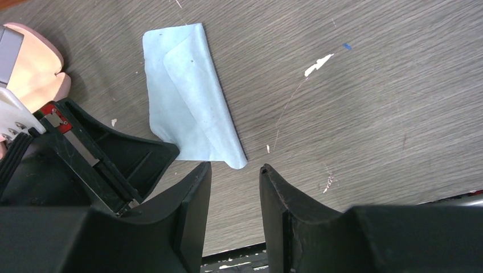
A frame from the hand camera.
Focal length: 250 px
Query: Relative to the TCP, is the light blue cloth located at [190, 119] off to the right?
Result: no
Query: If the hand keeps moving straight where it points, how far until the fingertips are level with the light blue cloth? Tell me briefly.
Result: Close to 102 millimetres.
